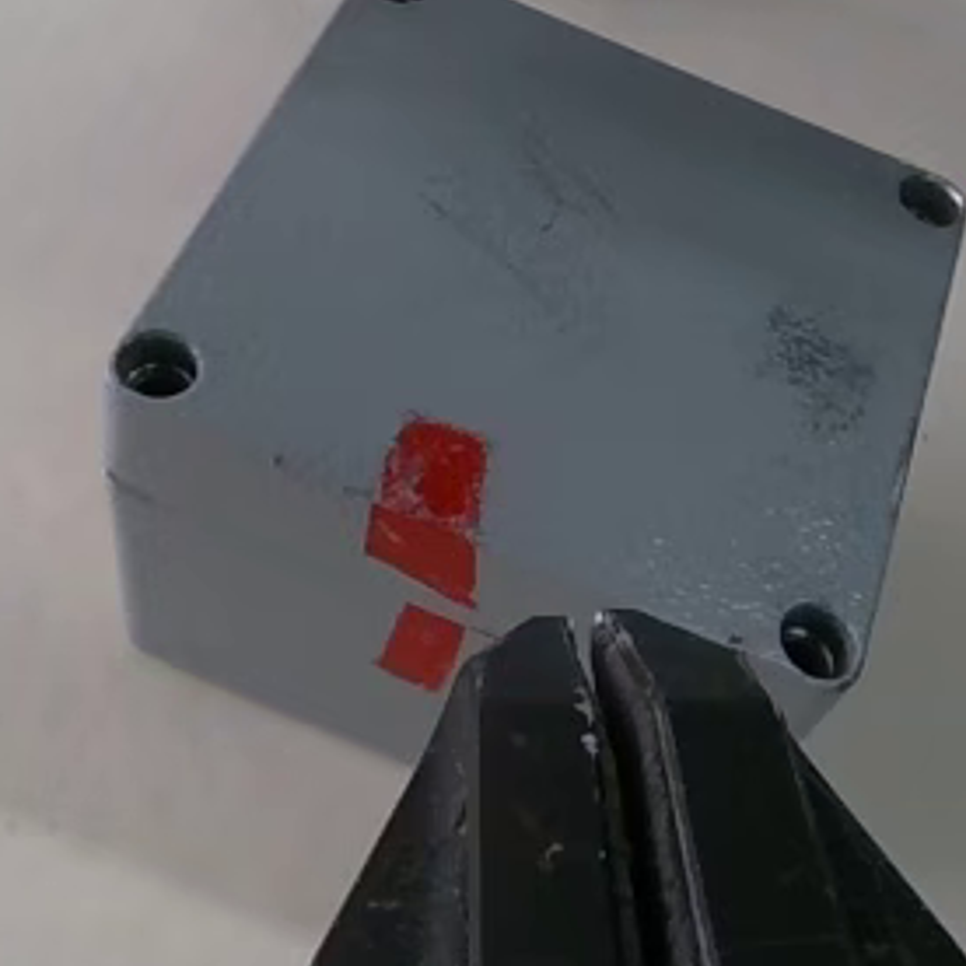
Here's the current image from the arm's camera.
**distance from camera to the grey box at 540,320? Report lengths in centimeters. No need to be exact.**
14 centimeters.

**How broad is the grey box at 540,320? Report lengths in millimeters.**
76 millimeters

